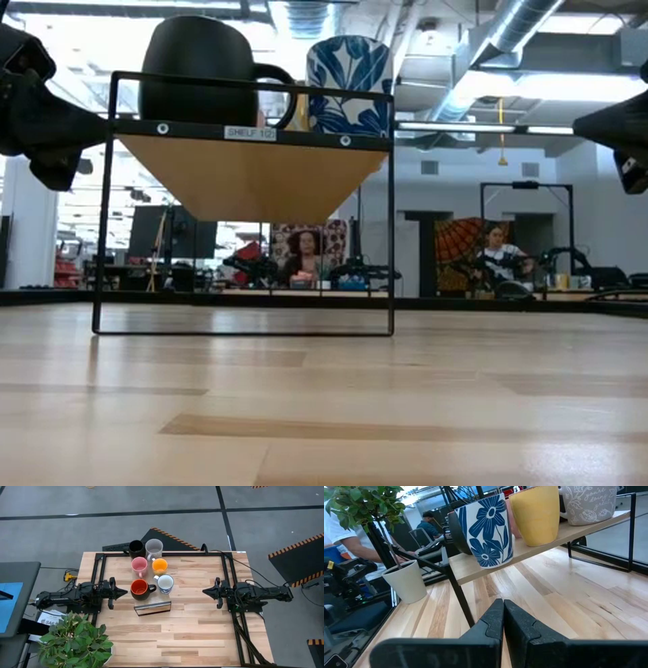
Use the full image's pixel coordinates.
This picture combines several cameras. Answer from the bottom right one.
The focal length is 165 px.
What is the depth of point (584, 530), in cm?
33.3
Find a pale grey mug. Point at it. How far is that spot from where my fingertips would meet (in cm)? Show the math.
Where the fingertips would meet: at (504, 605), depth ≈ 10.9 cm
Pale grey mug: at (587, 504), depth ≈ 33.5 cm
Ahead = object depth − fingertip depth = 33.5 − 10.9 = 22.6 cm
Right of the fingertips ≈ 19.3 cm
Down from the fingertips ≈ -17.0 cm
Distance = √(ahead² + right² + down²) = √(22.6² + 19.3² + (-17.0)²) = 34.2 cm
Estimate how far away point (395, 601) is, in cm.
66.6
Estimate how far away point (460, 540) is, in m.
0.407
